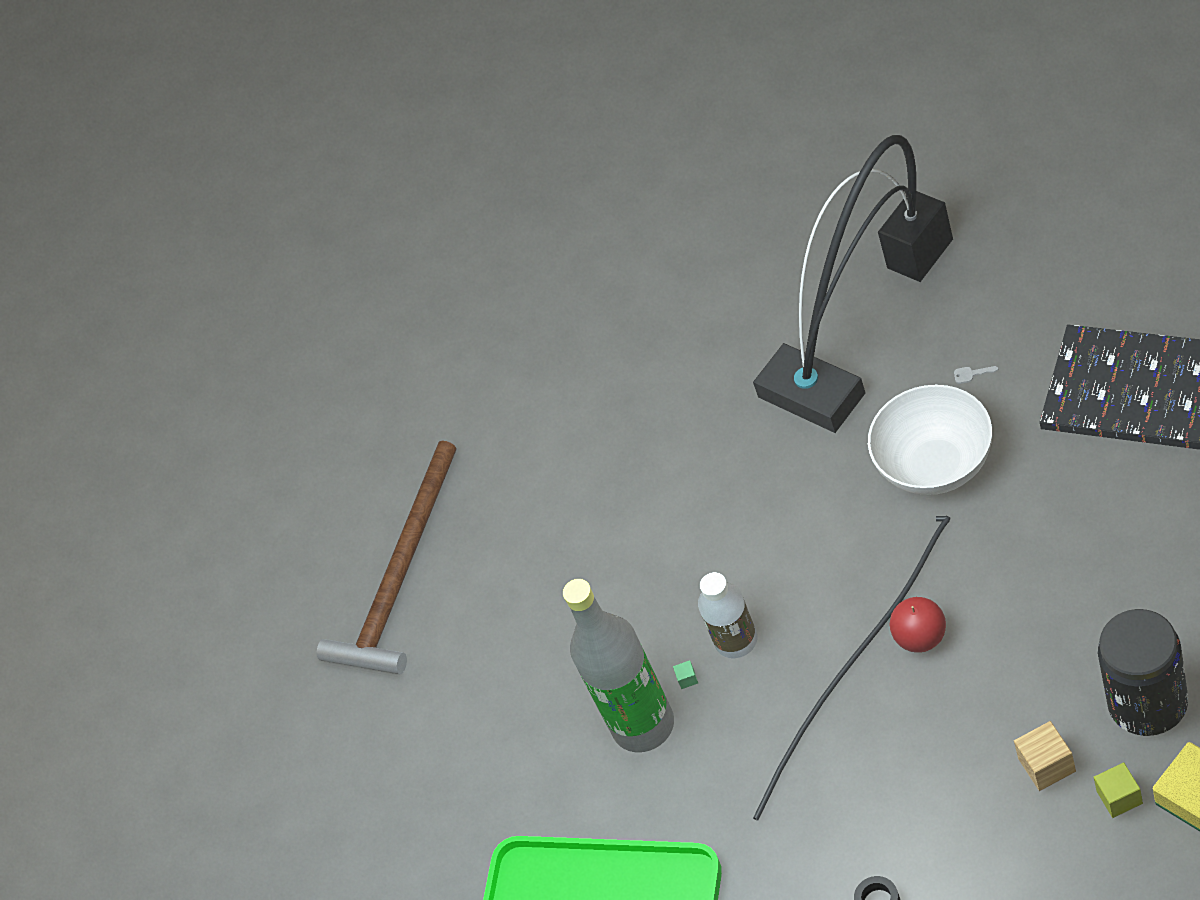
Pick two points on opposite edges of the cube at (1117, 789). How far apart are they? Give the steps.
Physical size ≈ 4.8 cm
Endpoints: (1108, 770), (1128, 810)
Apparent size = √((1128 − 1108)² + (810 − 770)²) = 45 px
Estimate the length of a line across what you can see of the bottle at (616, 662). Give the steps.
Physical size ≈ 7.4 cm
Endpoints: (583, 679), (643, 649)
Apparent size = √((643 − 583)² + (679 − 649)²) = 67 px
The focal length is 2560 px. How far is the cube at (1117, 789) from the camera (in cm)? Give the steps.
Distance from the camera = focal length × physical size / apparent size = 2560 × 4.8 / 45 = 273.1 cm
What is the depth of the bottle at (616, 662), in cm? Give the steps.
Distance from the camera = focal length × physical size / apparent size = 2560 × 7.4 / 67 = 282.7 cm
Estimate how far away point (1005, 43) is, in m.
3.43
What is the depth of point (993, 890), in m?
2.75
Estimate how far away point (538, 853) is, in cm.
291.5
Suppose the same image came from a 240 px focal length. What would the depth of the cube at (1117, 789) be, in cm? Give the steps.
Distance from the camera = focal length × physical size / apparent size = 240 × 4.8 / 45 = 25.6 cm
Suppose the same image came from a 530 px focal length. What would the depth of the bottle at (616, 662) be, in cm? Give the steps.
Distance from the camera = focal length × physical size / apparent size = 530 × 7.4 / 67 = 58.5 cm
